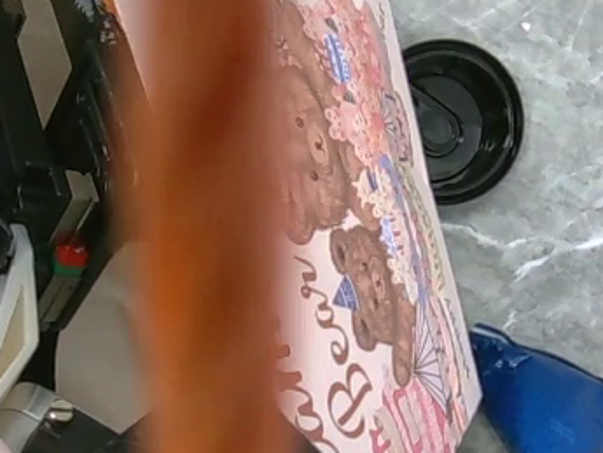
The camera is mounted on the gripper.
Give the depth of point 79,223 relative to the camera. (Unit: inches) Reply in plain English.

Looks like 6.5 inches.

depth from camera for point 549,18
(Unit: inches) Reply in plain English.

16.4 inches from the camera.

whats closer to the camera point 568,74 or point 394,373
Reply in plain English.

Point 394,373 sits closer.

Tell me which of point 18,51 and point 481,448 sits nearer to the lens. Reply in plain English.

Pretty sure it's point 18,51.

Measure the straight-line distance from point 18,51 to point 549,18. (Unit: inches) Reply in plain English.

~12.8 inches

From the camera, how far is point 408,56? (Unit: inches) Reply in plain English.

That's 15.3 inches.

